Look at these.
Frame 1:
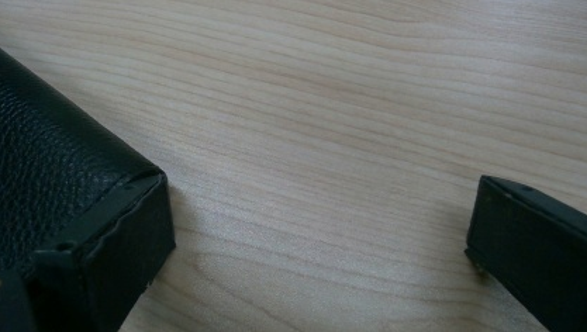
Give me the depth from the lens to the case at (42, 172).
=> Around 3.0 inches
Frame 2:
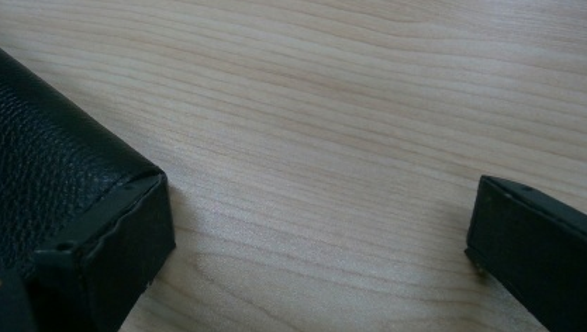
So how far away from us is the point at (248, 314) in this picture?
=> Around 3.4 inches
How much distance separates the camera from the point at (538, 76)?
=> Around 4.9 inches
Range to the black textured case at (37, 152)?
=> Around 3.0 inches
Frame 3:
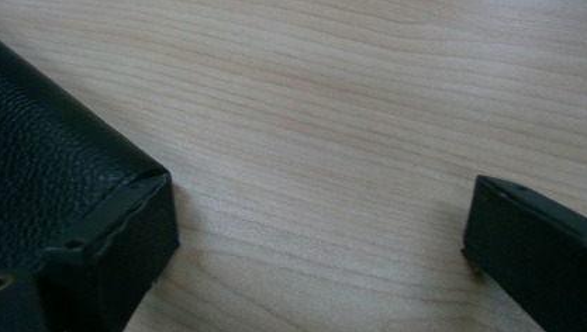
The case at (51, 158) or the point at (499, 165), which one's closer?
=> The case at (51, 158)
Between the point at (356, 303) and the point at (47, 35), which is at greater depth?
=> The point at (47, 35)
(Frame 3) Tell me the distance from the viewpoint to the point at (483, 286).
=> Around 3.5 inches
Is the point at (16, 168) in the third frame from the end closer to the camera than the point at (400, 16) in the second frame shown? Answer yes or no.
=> Yes
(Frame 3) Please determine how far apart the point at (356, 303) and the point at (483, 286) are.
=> Around 1.5 inches
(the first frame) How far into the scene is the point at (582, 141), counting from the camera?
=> Around 4.4 inches
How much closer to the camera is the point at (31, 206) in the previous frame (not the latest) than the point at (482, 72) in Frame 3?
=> 2.2 inches
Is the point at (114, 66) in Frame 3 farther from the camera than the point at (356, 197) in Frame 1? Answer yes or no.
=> Yes
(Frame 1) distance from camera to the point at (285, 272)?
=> Around 3.6 inches
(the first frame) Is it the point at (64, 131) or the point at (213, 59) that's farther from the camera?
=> The point at (213, 59)
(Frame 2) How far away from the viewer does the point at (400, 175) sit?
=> Around 4.2 inches
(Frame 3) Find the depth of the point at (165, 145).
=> Around 4.4 inches
